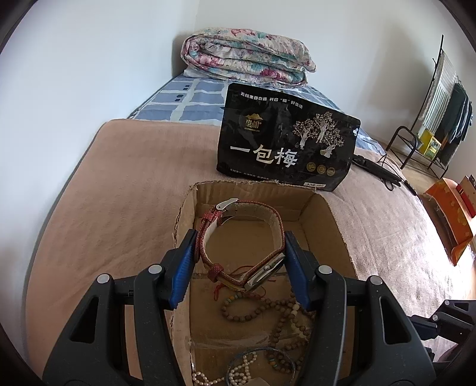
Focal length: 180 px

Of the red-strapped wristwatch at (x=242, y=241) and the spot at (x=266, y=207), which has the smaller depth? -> The spot at (x=266, y=207) is nearer the lens.
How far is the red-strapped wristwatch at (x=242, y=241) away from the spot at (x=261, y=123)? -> About 17.2 centimeters, straight-line.
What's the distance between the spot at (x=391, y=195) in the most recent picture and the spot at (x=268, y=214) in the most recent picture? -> My estimate is 47.0 centimeters.
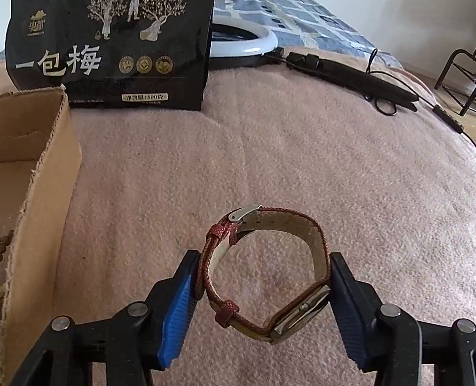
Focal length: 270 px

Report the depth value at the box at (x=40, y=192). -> Its depth is about 11.5 centimeters.
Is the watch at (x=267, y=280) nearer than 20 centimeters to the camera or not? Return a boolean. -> True
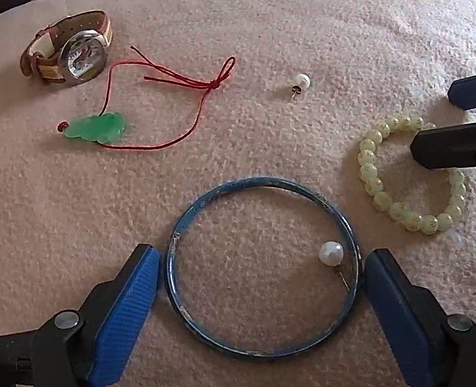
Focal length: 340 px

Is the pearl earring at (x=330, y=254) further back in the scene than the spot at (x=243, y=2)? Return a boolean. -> False
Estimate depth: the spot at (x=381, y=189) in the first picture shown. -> The depth is 38.3 centimeters.
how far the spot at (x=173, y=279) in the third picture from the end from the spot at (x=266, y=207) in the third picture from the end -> ~7.4 centimeters
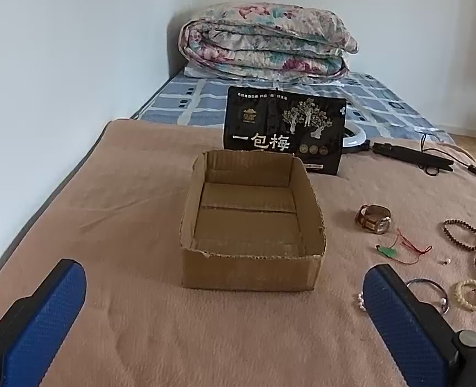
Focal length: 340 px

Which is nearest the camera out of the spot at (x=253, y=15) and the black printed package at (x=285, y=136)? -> The black printed package at (x=285, y=136) is closer to the camera.
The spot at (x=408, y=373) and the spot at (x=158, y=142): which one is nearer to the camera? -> The spot at (x=408, y=373) is closer.
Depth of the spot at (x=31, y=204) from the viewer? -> Maybe 48.5 centimeters.
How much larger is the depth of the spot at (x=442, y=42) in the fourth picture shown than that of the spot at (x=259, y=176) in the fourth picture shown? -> Estimated 104.1 centimeters.
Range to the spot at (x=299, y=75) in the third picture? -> It's 16.8 centimeters away.
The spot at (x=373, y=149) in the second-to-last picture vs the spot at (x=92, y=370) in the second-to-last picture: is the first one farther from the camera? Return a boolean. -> True
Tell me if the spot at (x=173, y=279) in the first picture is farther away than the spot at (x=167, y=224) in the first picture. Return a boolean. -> False
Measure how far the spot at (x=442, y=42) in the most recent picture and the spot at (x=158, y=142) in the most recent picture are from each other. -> approx 185.9 centimeters
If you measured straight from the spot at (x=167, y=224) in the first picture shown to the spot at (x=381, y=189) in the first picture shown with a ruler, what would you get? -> approx 50.2 centimeters
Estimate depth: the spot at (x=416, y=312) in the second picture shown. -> The camera is 14.9 centimeters from the spot at (x=416, y=312) in the second picture shown.
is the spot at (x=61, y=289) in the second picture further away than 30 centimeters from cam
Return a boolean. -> False
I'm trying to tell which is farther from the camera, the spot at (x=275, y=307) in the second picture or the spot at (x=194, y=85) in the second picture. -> The farther one is the spot at (x=194, y=85) in the second picture.
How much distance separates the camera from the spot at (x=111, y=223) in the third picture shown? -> Depth: 12.9 centimeters.
